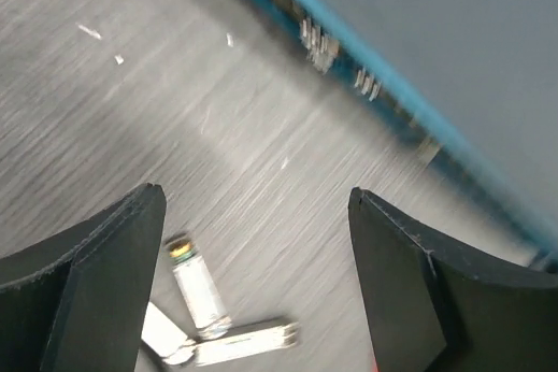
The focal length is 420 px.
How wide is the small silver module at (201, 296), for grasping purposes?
1.6 centimetres

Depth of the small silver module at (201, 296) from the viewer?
22.6 centimetres

